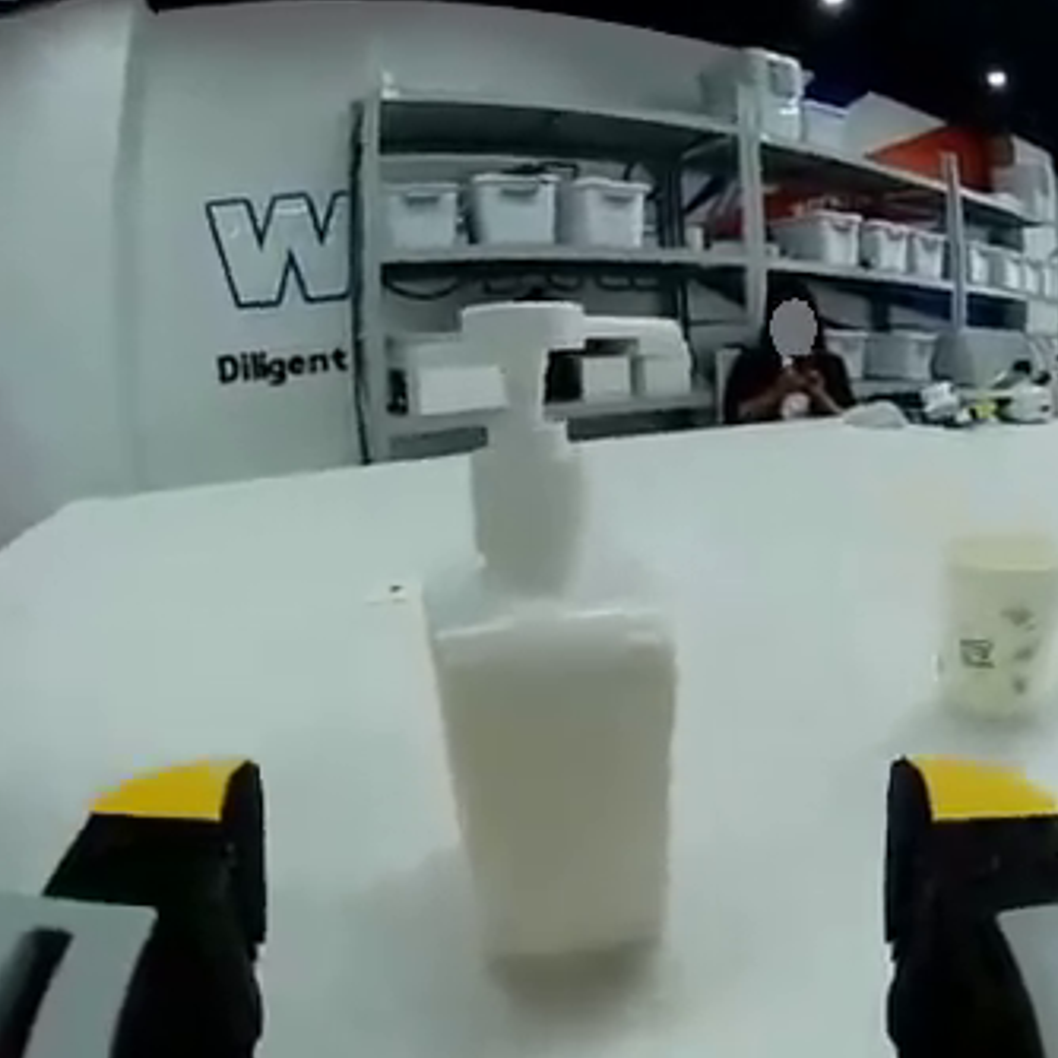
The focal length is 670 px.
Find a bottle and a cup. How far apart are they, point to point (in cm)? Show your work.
Bottle: pixel (552, 650), depth: about 15.1 cm
Cup: pixel (1002, 578), depth: about 26.0 cm
Difference across the image: about 19.9 cm
Depth difference = 26.0 - 15.1 = 10.9 cm
Straight-line distance = sqrt(difference across the image^2 + depth difference^2) = sqrt(19.9^2 + 10.9^2) = 22.7 cm
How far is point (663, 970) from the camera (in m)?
0.171
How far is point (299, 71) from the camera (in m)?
2.427
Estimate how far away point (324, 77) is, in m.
2.484
